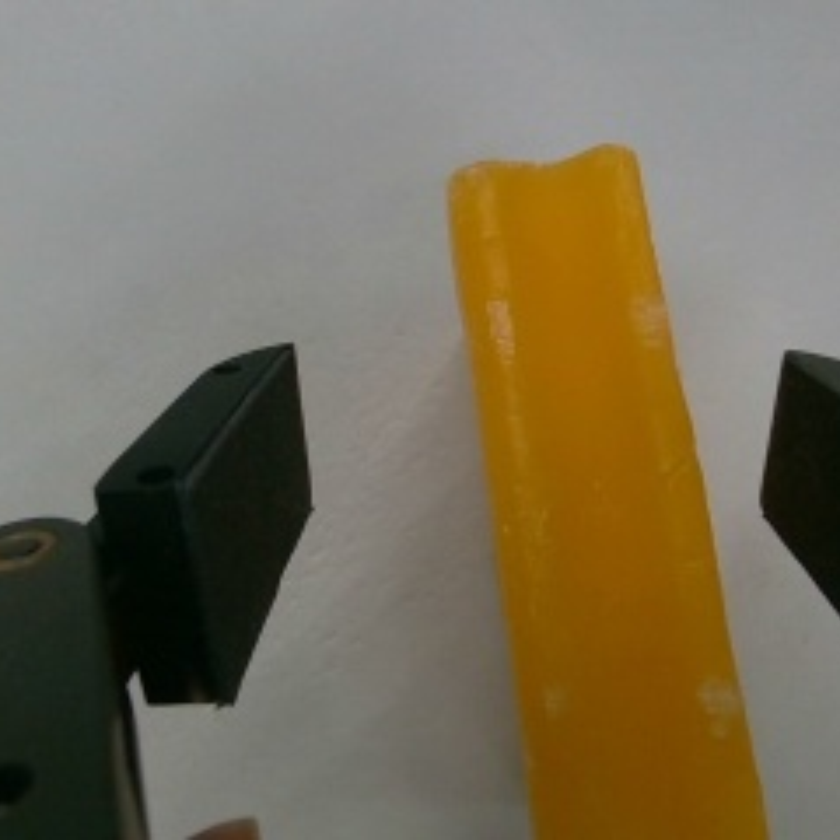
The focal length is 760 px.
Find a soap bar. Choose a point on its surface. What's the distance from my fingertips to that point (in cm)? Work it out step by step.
Where the fingertips would meet: at (520, 387), depth ~ 10.8 cm
Soap bar: at (638, 750), depth ~ 9.4 cm
Ahead = object depth - fingertip depth = 9.4 - 10.8 = -1.4 cm
Right of the fingertips ~ 1.4 cm
Down from the fingertips ~ 4.6 cm
Total distance = sqrt(ahead**2 + right**2 + down**2) = sqrt((-1.4)**2 + 1.4**2 + 4.6**2) = 5.0 cm
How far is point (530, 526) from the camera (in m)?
0.102
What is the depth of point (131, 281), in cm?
17.9
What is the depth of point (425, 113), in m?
0.189
